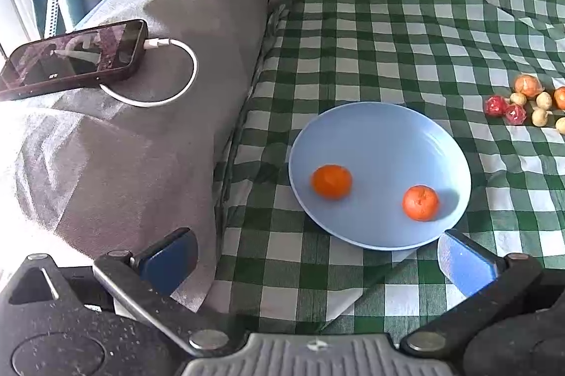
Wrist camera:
Which has the larger depth value, the light blue plate or the grey covered armrest?

the light blue plate

Does the light blue plate stretch wider than 12 inches? True or false?

false

Depth to the phone, please. In inches, please.

10.2 inches

